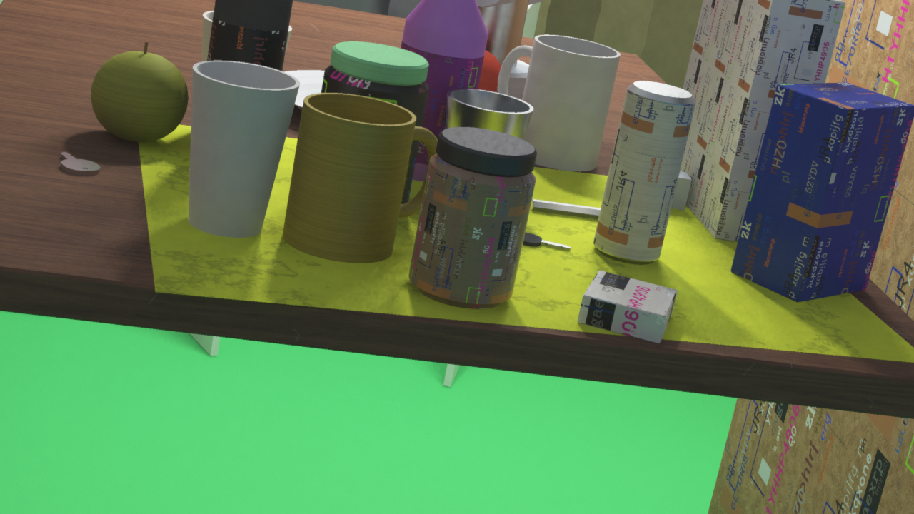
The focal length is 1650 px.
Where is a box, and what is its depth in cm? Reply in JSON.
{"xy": [628, 306], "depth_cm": 110.9}
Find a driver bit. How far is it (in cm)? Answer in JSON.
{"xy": [565, 209], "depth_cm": 135.9}
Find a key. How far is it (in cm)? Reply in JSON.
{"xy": [78, 165], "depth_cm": 123.7}
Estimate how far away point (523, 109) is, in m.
1.345
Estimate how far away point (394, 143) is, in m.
1.135
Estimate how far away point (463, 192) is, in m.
1.078
